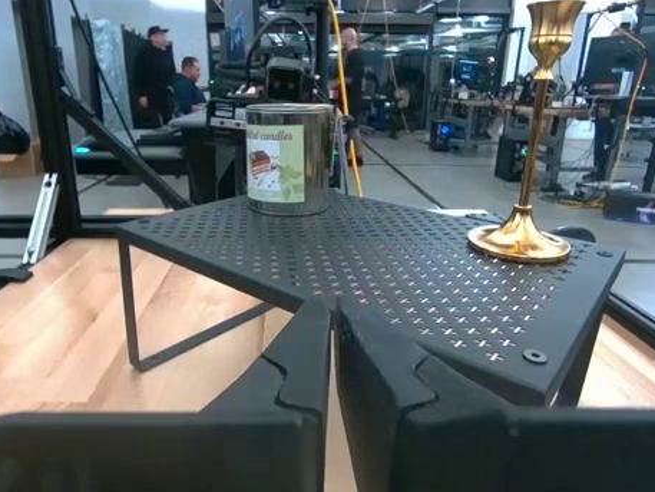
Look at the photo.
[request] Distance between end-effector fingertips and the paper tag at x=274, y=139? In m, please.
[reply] 0.297
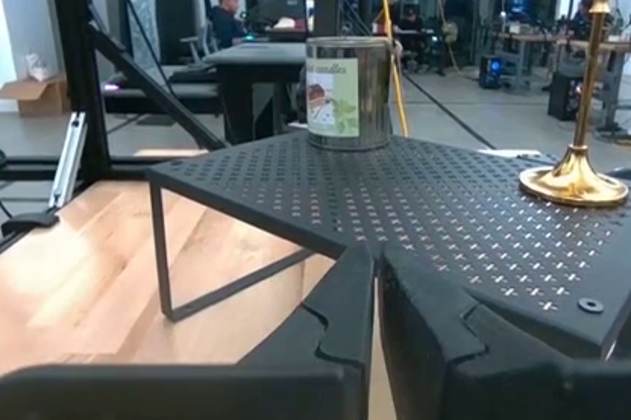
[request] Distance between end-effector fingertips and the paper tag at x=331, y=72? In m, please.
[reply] 0.312
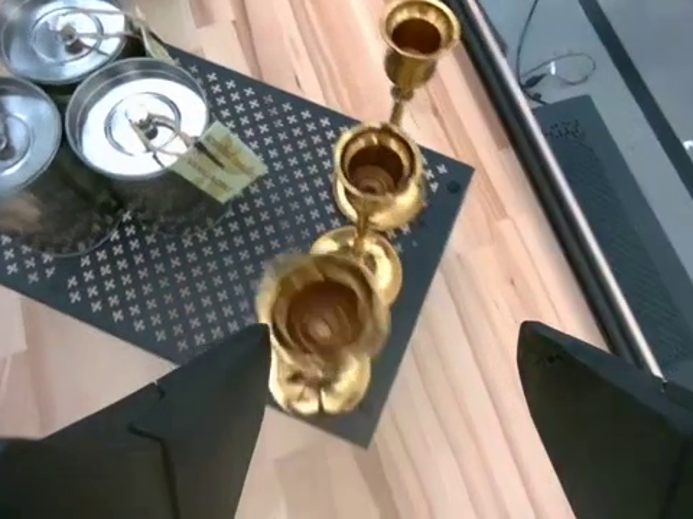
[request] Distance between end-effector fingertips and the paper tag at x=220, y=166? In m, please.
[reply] 0.181
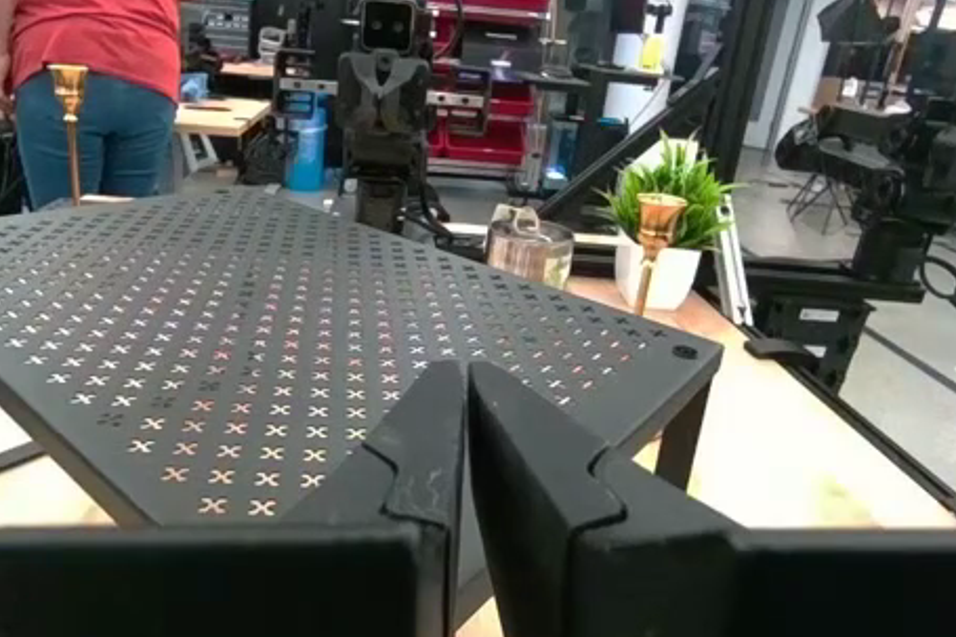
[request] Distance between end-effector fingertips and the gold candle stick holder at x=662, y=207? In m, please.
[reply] 0.356
